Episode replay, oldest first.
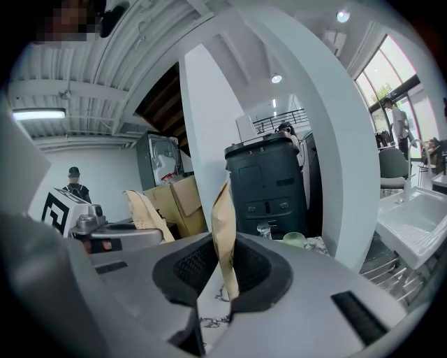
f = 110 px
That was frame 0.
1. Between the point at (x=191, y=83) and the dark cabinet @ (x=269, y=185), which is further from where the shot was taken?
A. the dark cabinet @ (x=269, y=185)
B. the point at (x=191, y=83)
B.
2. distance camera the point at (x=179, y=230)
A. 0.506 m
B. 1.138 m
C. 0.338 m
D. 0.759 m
D.
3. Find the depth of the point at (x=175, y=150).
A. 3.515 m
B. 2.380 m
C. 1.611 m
C.
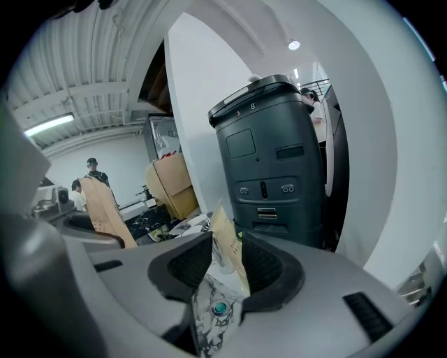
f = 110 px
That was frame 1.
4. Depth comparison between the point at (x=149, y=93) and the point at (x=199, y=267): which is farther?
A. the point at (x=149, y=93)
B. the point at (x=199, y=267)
A.
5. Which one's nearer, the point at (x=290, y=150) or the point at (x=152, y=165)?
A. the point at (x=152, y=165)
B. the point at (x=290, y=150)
B.
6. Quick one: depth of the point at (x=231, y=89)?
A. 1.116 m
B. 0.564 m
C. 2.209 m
A.
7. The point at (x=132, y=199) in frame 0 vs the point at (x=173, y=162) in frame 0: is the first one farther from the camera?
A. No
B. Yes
A.
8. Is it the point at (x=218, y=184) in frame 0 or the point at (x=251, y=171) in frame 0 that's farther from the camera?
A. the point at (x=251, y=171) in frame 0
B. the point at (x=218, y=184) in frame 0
B.
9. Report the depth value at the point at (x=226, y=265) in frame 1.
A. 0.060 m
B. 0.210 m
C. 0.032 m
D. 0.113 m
B.
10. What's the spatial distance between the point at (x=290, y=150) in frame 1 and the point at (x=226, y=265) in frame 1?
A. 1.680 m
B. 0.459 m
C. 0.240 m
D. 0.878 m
B.
